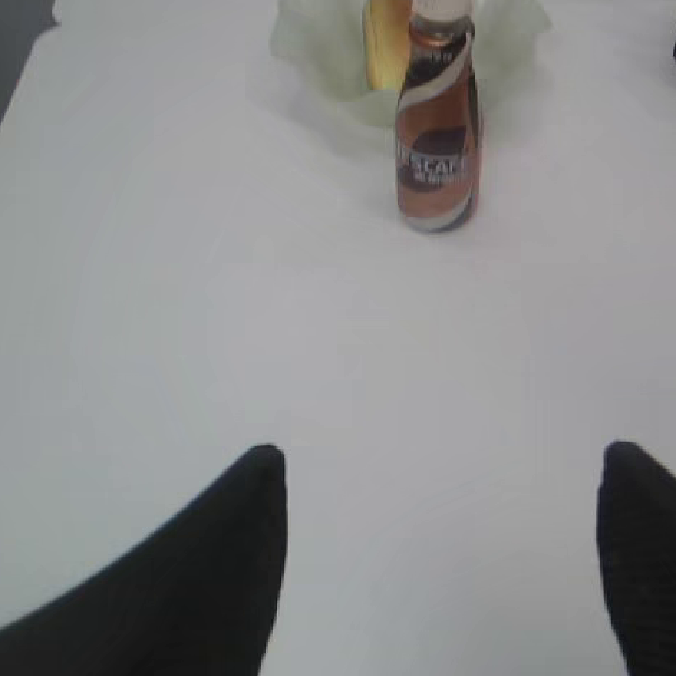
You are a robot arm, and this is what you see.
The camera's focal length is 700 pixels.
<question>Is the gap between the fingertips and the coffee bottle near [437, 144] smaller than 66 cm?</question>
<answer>yes</answer>
